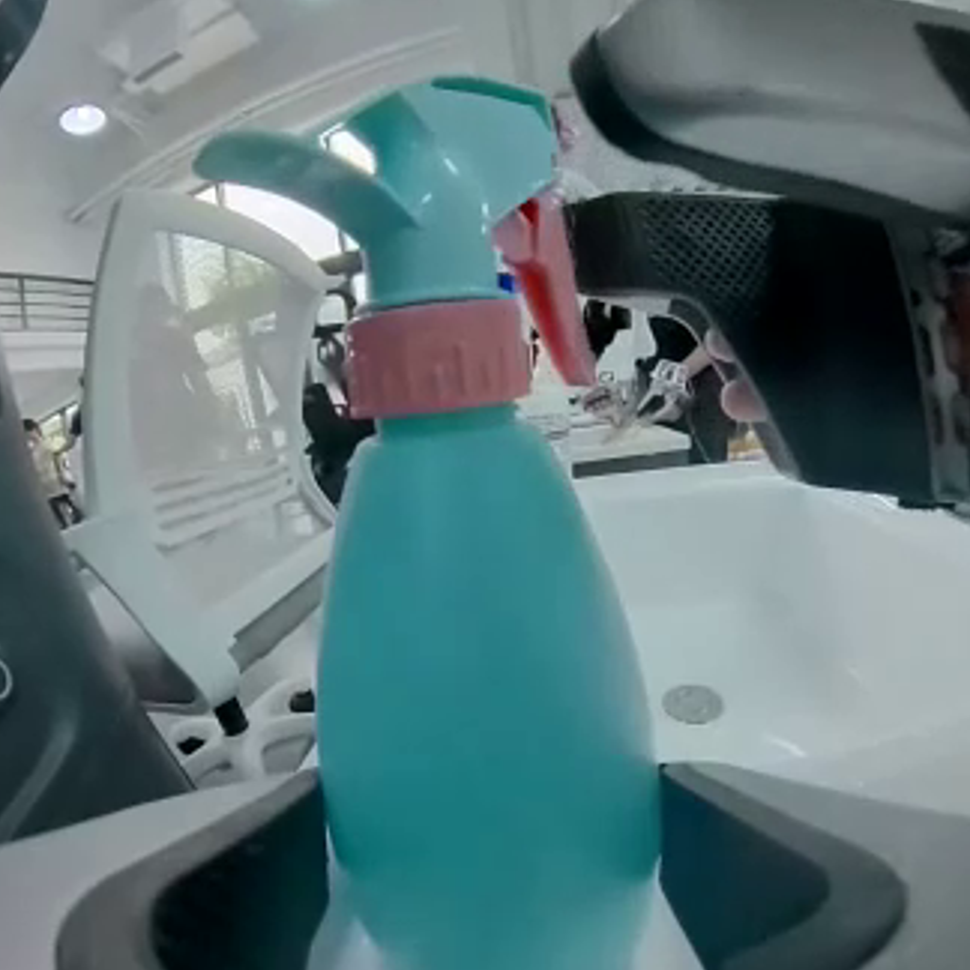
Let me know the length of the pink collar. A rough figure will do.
About 35 mm.
